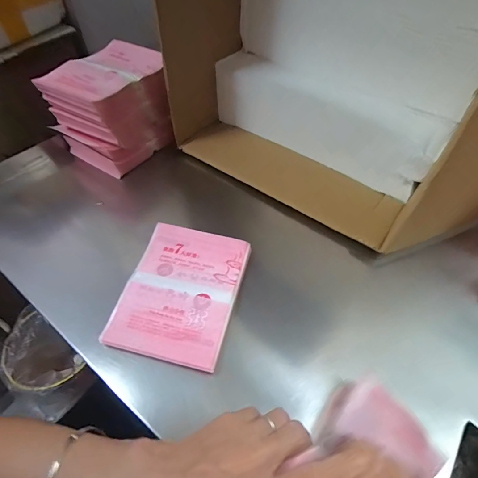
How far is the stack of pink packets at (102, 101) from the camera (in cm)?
52.3
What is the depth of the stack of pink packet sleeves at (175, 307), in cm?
37.4
